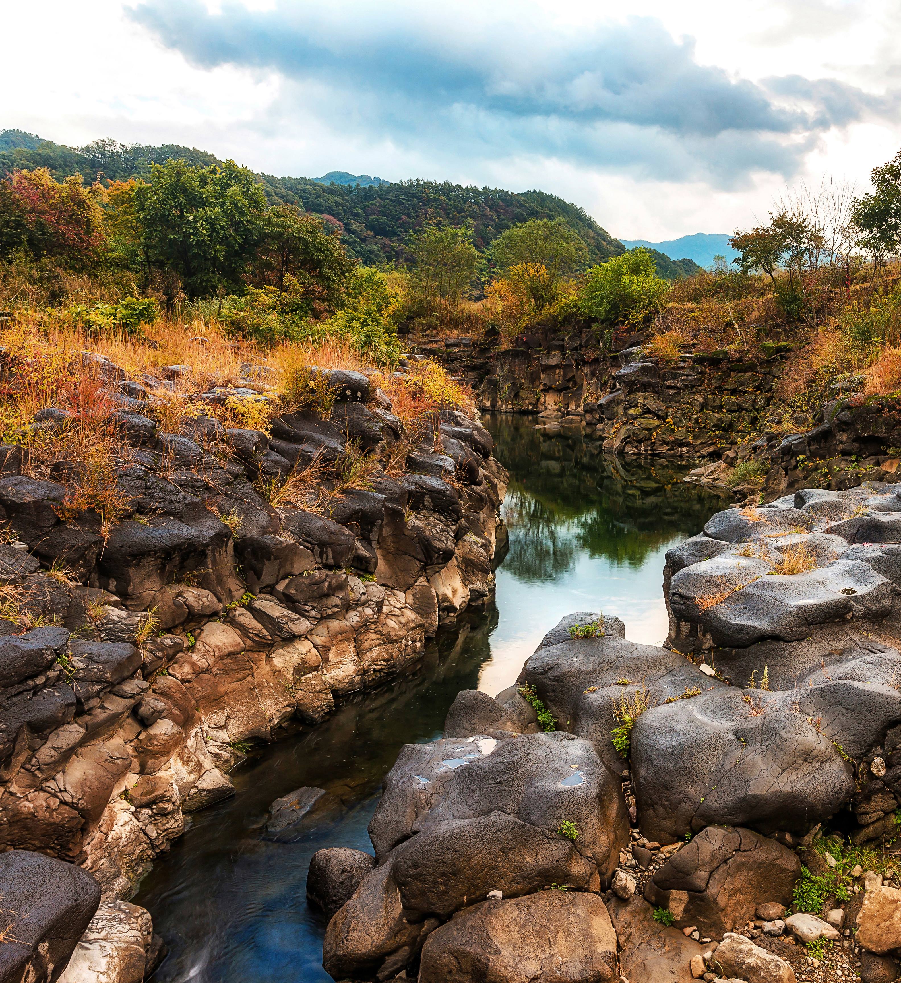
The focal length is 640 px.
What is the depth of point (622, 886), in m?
5.051
